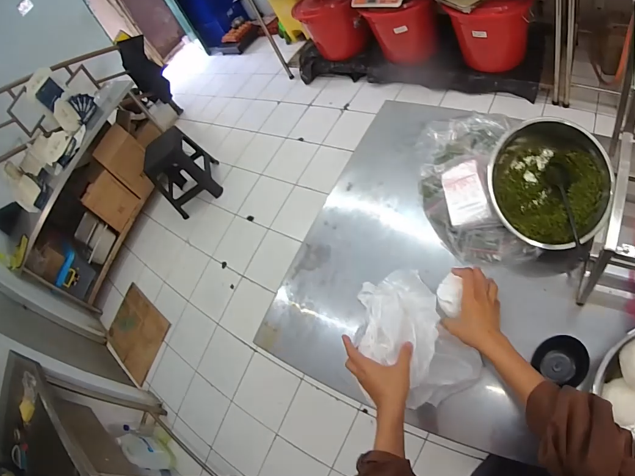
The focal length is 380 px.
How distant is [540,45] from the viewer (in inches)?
67.68

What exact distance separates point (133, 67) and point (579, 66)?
336.9cm

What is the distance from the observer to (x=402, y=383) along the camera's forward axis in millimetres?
487

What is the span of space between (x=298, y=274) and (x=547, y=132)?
0.59 metres

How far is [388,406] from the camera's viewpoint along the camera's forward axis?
1.518ft

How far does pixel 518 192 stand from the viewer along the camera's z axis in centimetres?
60.4

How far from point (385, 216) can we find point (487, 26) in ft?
4.51

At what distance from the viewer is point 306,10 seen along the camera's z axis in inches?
84.17

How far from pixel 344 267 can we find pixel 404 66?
1.77 metres

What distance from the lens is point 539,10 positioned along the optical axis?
1.79m

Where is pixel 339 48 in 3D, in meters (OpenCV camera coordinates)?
(0.090, -1.231, 2.239)

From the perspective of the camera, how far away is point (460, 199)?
0.65 m

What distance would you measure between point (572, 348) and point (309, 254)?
548 millimetres

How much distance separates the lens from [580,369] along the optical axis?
17.93 inches

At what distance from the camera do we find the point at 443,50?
1.82m

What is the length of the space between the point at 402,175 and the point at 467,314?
0.38 metres

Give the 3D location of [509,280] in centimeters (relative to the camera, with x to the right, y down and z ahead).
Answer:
(33.8, 8.4, 60.9)

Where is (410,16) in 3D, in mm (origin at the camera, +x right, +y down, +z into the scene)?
(445, -1201, 1738)
